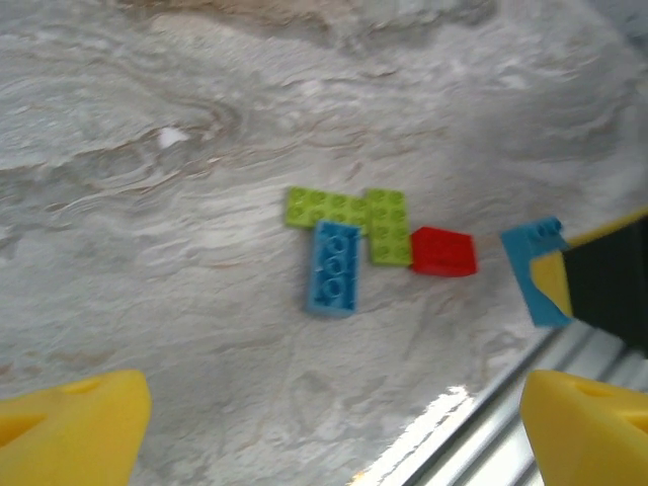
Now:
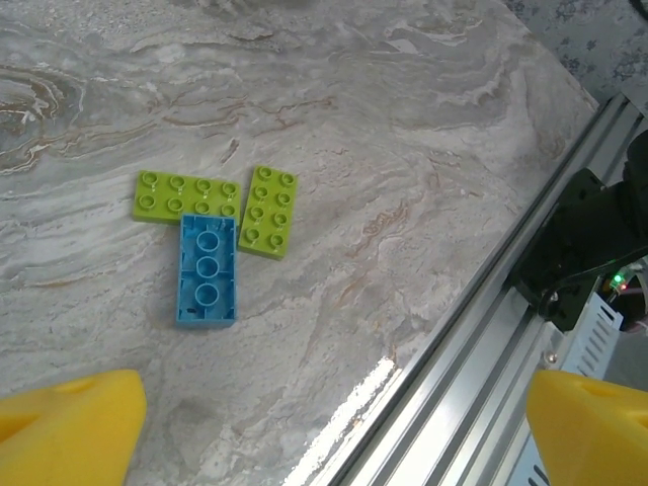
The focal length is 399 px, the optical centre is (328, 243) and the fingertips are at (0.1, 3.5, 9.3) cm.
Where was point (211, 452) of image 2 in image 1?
[324, 417]
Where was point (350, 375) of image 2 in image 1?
[445, 375]
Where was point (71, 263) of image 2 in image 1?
[231, 251]
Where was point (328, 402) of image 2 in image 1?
[423, 396]
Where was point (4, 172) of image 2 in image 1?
[189, 177]
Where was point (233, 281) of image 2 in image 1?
[354, 279]
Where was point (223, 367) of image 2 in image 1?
[339, 350]
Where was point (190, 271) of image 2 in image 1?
[320, 268]
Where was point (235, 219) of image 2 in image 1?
[361, 229]
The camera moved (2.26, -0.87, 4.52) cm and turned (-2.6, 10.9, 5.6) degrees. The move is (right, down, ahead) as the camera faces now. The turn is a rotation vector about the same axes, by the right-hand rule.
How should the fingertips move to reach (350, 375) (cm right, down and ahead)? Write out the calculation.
Match in image 1: (445, 375)
Lens distortion: small
Without the rotation = (445, 375) rotated by (2.6, -10.9, -5.6) degrees = (376, 343)
Disparity in y = 343 − 375 = -32 px
Pixels from centre = 343 − 243 = 100 px
Depth = (focal length × move down − pixels from centre × move ahead) / disparity = (399 × (-0.87) − 100 × 4.52) / (-32) = (-347.13 − 452) / (-32) = -799.13 / (-32) = 25.0 cm
Right of the camera = (x − centre x) × depth / focal length = (350 − 328) × 25.0 / 399 = 1.4 cm
Down from the camera = (y − centre y) × depth / focal length = (375 − 243) × 25.0 / 399 = 8.3 cm
Offset = (right, down, depth) − fingertips = (1.4, 8.3, 25.0) − (0.1, 3.5, 9.3) = (1.3, 4.8, 15.7) cm
If I closed now, would that point be between the fingertips? no
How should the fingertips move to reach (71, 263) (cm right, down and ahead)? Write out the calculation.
Match in image 1: (231, 251)
Lens distortion: small
Without the rotation = (231, 251) rotated by (2.6, -10.9, -5.6) degrees = (146, 247)
Disparity in x = 146 − 71 = 75 px
Pixels from centre = 146 − 328 = -182 px
Depth = (focal length × move right − pixels from centre × move ahead) / disparity = (399 × 2.26 − (-182) × 4.52) / 75 = (901.74 − (-822.64)) / 75 = 1724.38 / 75 = 23.0 cm
Right of the camera ≈ -15.1 cm
Down from the camera ≈ 1.2 cm
Offset = (right, down, depth) − fingertips = (-15.1, 1.2, 23.0) − (0.1, 3.5, 9.3) = (-15.2, -2.3, 13.7) cm
If I closed now, would that point be between the fingertips? no
